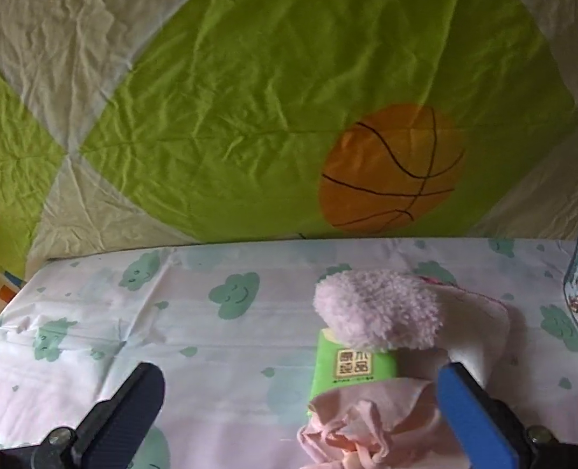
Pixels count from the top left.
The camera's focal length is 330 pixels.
Relative to the camera, the spot at 356,253 sits at a depth of 13 inches.
When the spot at 453,443 and the spot at 558,107 are compared by camera distance, the farther is the spot at 558,107.
Along the optical axis, the spot at 362,227 is offset behind the spot at 241,59 by 4 inches.
The distance between the lens and the spot at 117,53 is 9 inches.
Measured from the camera, the spot at 514,57 is 9 inches away.
The estimated distance from the spot at 453,443 to the spot at 558,107 is 14 inches.
